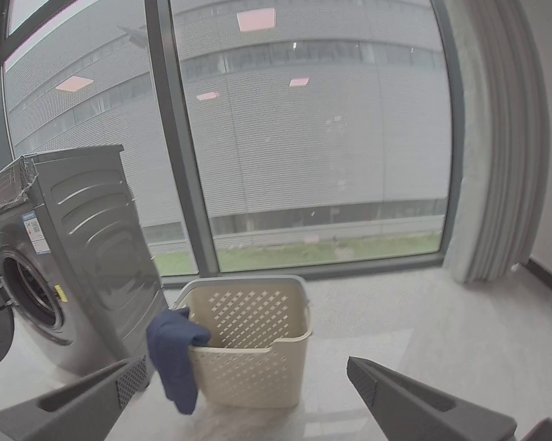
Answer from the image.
Compute the norm of the vector from the surface at 323,111 to the surface at 370,428. approx. 1243mm
How far off is the surface at 200,157 from whoever took this picture? approx. 1050mm
What depth would a depth sensor at the camera report for the surface at 370,428? approx. 438mm
Report the depth value at the surface at 323,111. approx. 1013mm
If I'm looking through this camera, how far away is the surface at 200,291? approx. 646mm
Give the depth of the surface at 256,195 relative to the camera. approx. 1124mm
The surface at 316,197 to the surface at 378,275, how far? approx. 573mm
